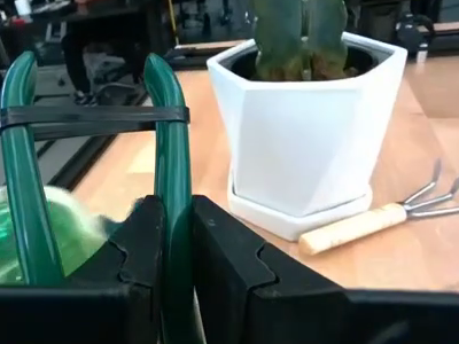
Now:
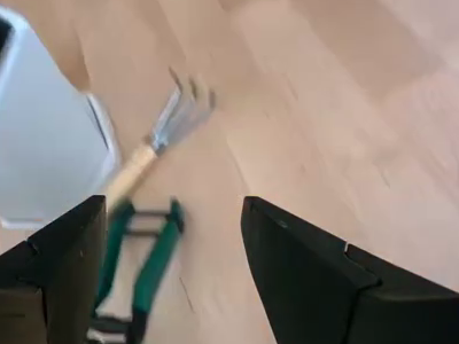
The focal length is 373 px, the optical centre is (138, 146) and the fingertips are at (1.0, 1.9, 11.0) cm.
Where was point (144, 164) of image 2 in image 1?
[393, 219]
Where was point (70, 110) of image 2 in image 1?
[370, 141]
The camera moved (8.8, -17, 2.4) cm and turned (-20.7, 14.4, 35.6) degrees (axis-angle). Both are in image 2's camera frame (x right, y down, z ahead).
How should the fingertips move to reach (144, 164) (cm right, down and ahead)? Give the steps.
Match in image 1: (393, 219)
Lens distortion: small
With the camera's turn undone = (393, 219) rotated by (20.7, -14.4, -35.6) degrees = (244, -35)
Disparity in y = -35 - 164 = -199 px
Pixels from centre = -35 - 146 = -181 px
Depth = (focal length × move down - pixels from centre × move ahead) / disparity = (373 × (-17) - (-181) × 2.4) / (-199) = (-6341 - (-434.4)) / (-199) = -5906.6 / (-199) = 29.7 cm
Right of the camera = (x - centre x) × depth / focal length = (144 - 138) × 29.7 / 373 = 0.5 cm
Down from the camera = (y - centre y) × depth / focal length = (164 - 146) × 29.7 / 373 = 1.4 cm
Offset = (right, down, depth) - fingertips = (0.5, 1.4, 29.7) - (1.0, 1.9, 11.0) = (-0.5, -0.5, 18.7) cm
Between the fingers? no
